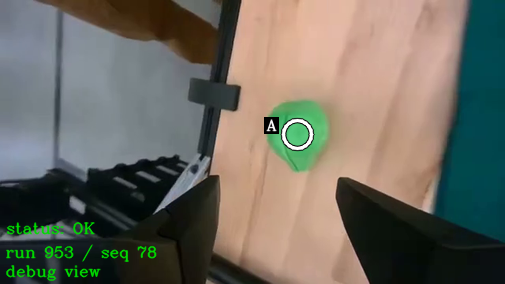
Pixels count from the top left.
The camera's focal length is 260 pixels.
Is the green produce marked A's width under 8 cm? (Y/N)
Y.
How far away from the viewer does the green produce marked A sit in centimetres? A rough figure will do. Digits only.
19
